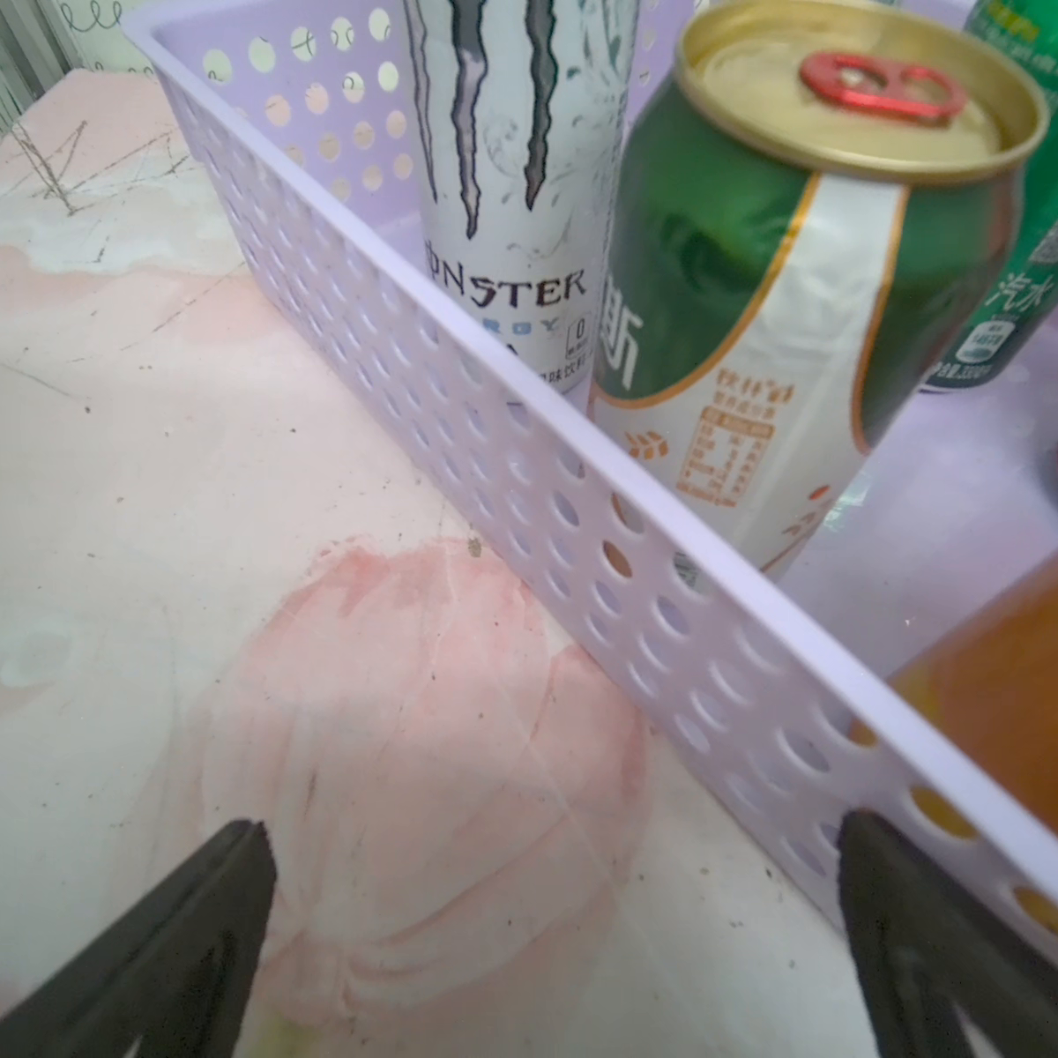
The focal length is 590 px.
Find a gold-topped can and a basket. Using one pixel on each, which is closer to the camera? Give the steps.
Gold-topped can: pixel (838, 134), depth ≈ 8.2 cm
Basket: pixel (285, 78), depth ≈ 20.1 cm
Compare the depths: 8.2 < 20.1
Closer: gold-topped can
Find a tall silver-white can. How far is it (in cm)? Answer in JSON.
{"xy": [520, 68], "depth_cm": 12.5}
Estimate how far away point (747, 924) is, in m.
0.13
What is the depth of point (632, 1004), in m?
0.12
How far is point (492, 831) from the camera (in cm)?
13.6
